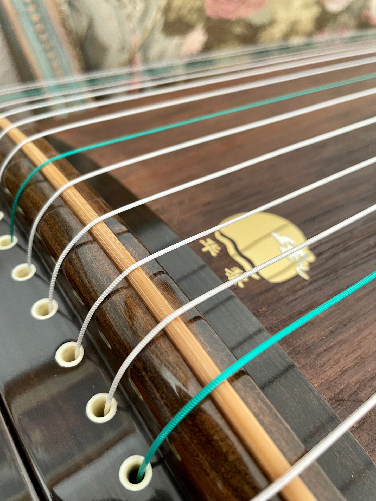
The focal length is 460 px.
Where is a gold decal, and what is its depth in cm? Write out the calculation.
Pixel: (265, 246)
Endpoints: (216, 231), (311, 262)
Size in the image = sqrt((311 - 216)^2 + (262 - 231)^2) = 100 px
True size: about 3.5 cm
Distance from the camera = focal length * true size / size in the image = 460 * 3.5 / 100 = 16.1 cm
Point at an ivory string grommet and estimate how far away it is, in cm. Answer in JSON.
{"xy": [132, 472], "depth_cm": 11.2}
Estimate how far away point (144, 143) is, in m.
0.204
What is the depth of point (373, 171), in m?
0.195
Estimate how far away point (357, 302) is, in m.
0.143
